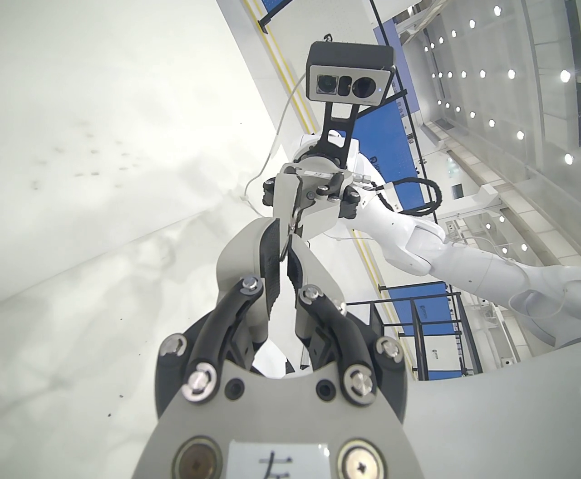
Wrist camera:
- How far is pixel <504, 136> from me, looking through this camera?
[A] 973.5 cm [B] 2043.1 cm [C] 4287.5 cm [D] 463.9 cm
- D
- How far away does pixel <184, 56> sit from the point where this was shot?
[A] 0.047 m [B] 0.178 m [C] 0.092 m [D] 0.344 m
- D
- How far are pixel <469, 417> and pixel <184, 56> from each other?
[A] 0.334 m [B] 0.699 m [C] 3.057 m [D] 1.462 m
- B
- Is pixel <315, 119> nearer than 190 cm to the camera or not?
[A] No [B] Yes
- A
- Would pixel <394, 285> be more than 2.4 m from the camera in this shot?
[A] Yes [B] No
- A
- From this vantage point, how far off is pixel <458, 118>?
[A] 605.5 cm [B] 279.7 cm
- A
